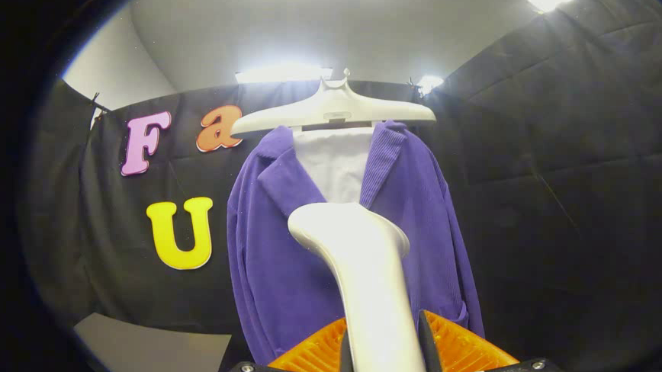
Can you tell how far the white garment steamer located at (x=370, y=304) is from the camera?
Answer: 10.6 centimeters
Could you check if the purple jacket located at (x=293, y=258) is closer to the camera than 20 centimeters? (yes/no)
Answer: no
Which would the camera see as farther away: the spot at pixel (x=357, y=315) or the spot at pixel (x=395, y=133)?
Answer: the spot at pixel (x=395, y=133)
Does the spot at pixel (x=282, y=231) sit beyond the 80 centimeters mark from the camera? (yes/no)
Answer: no
